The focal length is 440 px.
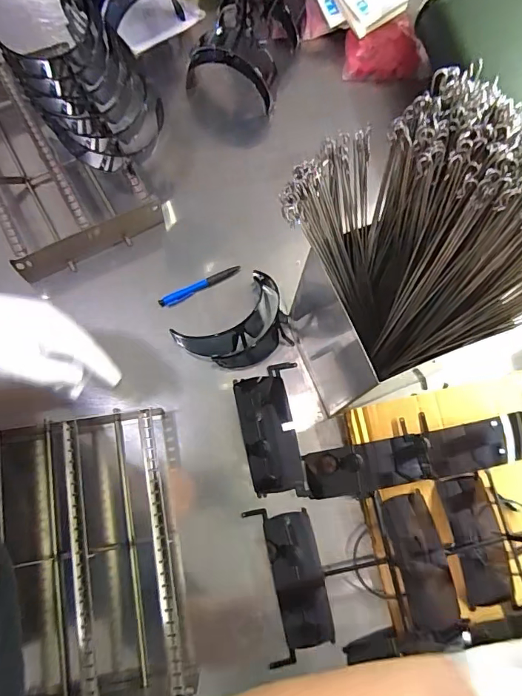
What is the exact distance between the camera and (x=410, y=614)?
51.4 centimetres

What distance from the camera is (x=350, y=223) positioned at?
0.437 meters

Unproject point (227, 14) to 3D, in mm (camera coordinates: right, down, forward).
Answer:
(-55, -549, 746)

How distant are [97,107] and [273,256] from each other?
0.321 meters

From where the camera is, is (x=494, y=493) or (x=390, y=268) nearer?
(x=390, y=268)

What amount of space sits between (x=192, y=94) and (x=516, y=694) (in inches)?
35.23

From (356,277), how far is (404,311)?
6.2cm

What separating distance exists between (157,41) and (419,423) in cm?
73.7

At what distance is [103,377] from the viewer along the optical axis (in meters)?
0.434

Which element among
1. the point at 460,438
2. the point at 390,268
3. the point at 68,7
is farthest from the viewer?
the point at 68,7

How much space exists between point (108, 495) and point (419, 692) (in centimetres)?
42.3

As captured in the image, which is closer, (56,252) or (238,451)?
(56,252)

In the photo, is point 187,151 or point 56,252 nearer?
point 56,252

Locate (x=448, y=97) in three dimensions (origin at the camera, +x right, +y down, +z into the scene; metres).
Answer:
(0.147, -0.197, 0.356)

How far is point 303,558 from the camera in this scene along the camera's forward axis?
613 mm

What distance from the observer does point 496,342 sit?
0.747m

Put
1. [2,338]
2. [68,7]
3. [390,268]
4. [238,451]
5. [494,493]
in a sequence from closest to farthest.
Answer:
[2,338] → [390,268] → [494,493] → [68,7] → [238,451]

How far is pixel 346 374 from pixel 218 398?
58.6 centimetres

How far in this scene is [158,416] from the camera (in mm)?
567

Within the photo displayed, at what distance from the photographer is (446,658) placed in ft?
1.115

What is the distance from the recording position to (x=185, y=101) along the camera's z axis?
771 mm

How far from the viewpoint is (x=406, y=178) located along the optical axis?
0.383 m

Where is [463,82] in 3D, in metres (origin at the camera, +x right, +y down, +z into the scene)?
(0.159, -0.208, 0.355)
